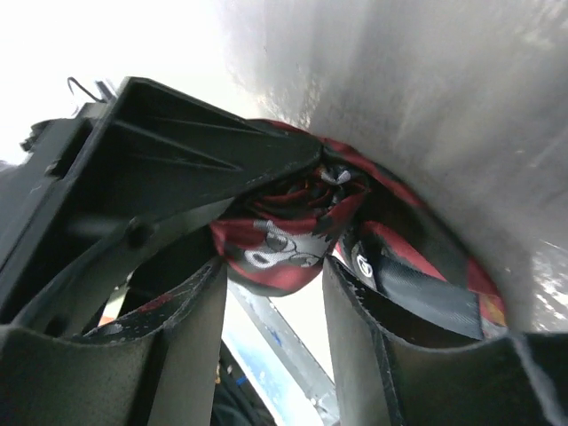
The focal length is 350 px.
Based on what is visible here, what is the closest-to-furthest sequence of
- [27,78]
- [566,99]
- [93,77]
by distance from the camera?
[566,99], [93,77], [27,78]

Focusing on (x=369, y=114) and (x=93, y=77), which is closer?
(x=369, y=114)

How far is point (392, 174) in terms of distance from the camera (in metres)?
0.134

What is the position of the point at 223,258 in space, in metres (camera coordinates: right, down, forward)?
(-0.025, 0.017, 0.142)

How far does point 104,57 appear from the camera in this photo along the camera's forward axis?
1.558ft

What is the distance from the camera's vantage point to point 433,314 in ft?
0.438

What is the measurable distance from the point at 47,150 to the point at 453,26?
5.07 inches

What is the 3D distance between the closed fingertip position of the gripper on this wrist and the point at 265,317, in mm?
270

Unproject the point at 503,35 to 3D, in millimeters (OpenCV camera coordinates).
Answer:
(53, -44, 83)

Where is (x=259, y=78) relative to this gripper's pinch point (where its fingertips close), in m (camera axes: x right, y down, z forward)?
(-0.009, -0.091, 0.031)

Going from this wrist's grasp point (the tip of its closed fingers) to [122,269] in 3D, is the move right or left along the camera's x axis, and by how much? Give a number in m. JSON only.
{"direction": "left", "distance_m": 0.047}

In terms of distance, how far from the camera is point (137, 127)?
0.128 metres

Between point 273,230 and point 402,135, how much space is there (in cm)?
5.8

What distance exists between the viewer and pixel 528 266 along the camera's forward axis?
0.106 metres

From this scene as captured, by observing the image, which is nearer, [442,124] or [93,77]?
[442,124]

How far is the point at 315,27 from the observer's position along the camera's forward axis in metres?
0.131

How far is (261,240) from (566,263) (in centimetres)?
9.5

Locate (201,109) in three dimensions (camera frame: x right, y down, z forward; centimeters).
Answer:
(-3.3, -4.3, 14.1)

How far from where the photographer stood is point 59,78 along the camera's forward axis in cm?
73.5

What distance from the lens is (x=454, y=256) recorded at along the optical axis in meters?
0.118

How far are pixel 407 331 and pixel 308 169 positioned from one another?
80 millimetres

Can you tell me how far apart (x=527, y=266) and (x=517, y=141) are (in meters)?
0.041

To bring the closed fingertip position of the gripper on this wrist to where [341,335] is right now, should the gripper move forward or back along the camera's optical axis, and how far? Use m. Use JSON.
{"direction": "back", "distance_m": 0.043}

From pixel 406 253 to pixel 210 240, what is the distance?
87mm

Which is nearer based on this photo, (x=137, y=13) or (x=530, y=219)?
(x=530, y=219)

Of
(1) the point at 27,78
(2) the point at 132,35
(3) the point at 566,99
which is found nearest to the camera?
(3) the point at 566,99

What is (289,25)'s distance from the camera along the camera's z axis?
142 millimetres
